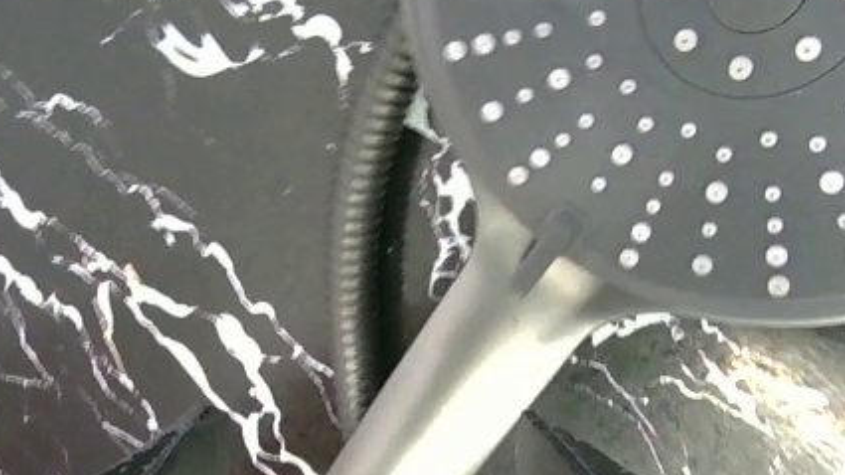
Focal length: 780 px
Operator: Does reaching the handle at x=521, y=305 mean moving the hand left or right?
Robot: Right
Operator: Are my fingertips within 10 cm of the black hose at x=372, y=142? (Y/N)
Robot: Y
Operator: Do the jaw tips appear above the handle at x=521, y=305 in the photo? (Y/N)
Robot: N
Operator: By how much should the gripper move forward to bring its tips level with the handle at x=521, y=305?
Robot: Around 2.5 cm
